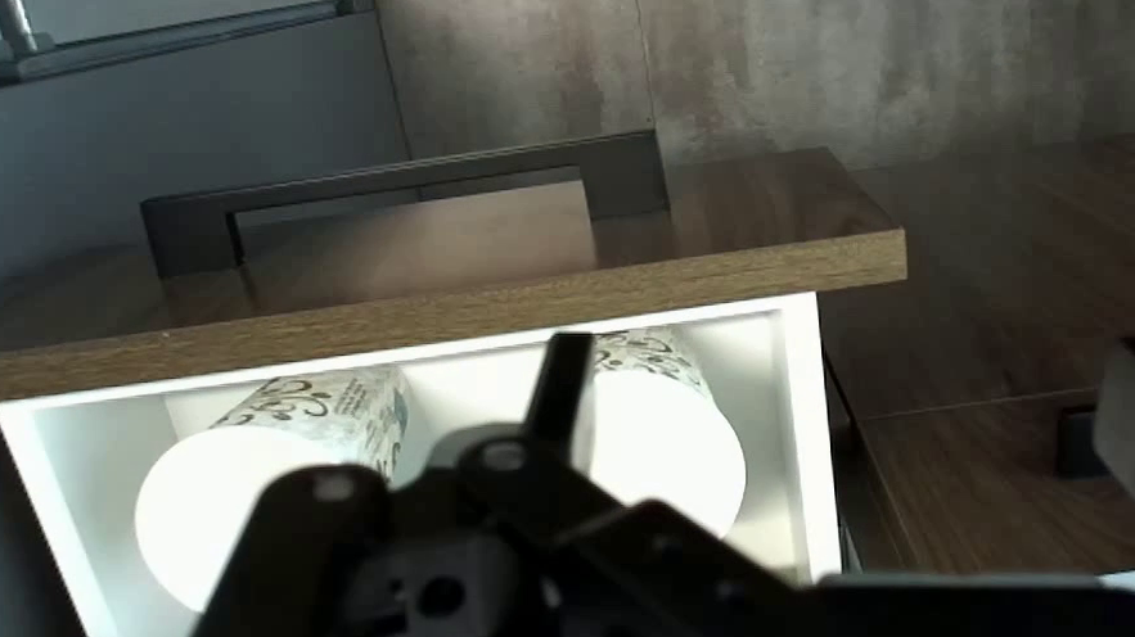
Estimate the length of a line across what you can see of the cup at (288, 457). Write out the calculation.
Actual size ≈ 13.2 cm
Edge pixels: (143, 558), (404, 377)
Apparent size = √((404 − 143)² + (558 − 377)²) = 318 px
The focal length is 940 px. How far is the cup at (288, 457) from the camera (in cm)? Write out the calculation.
Depth = focal length × actual size ÷ apparent size = 940 × 13.2 ÷ 318 = 39.0 cm
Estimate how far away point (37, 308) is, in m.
0.386
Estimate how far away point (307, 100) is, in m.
0.846
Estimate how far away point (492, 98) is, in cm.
112.3
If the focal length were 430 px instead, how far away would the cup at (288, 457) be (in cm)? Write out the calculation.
Depth = focal length × actual size ÷ apparent size = 430 × 13.2 ÷ 318 = 17.8 cm
